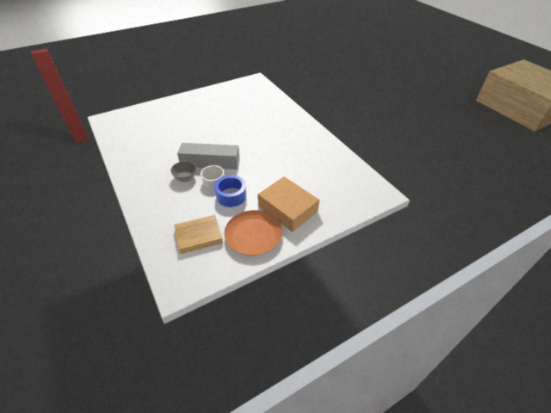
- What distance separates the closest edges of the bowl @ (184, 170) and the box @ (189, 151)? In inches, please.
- around 0.5 inches
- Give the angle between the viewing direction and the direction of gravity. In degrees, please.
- around 43°
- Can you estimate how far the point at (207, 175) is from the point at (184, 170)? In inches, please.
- around 3.5 inches
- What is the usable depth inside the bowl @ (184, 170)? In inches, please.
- around 1.2 inches
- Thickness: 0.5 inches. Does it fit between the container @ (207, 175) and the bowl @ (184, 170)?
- yes
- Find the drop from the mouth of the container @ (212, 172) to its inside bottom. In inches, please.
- around 1.5 inches
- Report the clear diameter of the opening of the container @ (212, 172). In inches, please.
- around 2.8 inches
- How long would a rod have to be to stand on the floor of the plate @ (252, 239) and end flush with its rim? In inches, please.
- around 0.6 inches
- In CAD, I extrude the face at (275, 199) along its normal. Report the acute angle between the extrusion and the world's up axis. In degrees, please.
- around 1°
